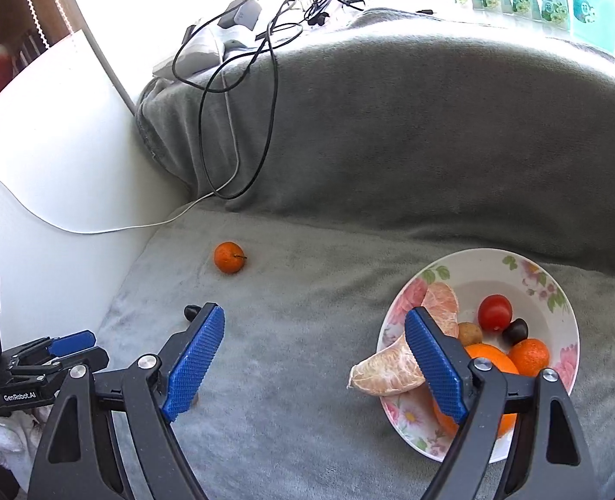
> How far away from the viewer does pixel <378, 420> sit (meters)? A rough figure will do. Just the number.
0.18
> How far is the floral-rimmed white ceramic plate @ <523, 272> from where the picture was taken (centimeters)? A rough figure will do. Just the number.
17
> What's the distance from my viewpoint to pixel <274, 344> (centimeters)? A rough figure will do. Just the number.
25
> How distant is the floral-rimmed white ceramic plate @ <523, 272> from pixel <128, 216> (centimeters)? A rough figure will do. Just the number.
54
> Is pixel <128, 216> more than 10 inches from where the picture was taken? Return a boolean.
true
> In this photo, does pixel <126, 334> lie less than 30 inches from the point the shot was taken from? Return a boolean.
true
